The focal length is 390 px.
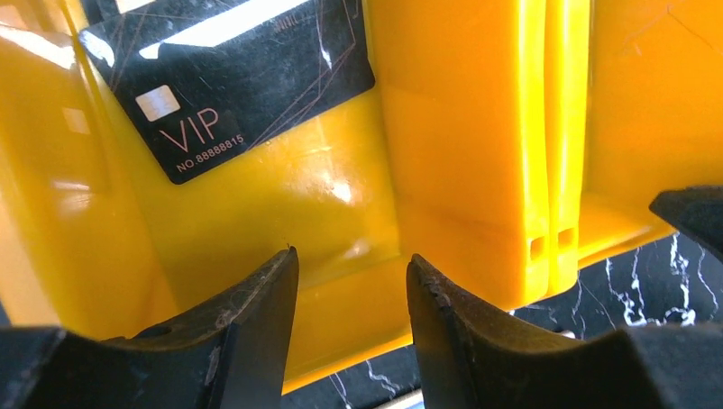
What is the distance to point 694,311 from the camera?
0.313 metres

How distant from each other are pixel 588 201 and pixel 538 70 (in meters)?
0.128

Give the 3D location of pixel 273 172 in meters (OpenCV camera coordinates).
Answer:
(-0.035, -0.013, 0.154)

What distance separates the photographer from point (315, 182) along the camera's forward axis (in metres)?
0.161

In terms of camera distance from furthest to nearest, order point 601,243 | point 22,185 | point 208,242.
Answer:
point 601,243
point 208,242
point 22,185

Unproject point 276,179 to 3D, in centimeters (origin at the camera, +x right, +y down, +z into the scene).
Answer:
(-3.4, -1.0, 15.5)

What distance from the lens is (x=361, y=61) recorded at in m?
0.151

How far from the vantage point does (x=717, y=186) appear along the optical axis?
0.510 ft

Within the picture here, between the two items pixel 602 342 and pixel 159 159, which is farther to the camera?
pixel 159 159

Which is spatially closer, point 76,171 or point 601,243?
point 76,171

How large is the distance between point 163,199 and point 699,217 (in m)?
0.211

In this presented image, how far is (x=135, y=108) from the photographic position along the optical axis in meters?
0.127

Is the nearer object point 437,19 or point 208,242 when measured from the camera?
point 437,19

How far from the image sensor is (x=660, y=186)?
190mm

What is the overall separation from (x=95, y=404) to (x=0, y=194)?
0.068 metres

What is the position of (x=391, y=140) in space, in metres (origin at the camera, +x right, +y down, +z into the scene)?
(0.013, -0.027, 0.165)

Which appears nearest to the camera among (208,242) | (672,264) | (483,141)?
(483,141)

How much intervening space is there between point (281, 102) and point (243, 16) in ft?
0.100

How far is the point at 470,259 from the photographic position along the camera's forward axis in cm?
15.0

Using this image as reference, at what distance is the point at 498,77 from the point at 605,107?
0.412 feet

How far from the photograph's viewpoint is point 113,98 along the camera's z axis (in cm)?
12.6

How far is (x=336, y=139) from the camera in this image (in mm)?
160

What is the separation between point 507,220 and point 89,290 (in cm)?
12.4
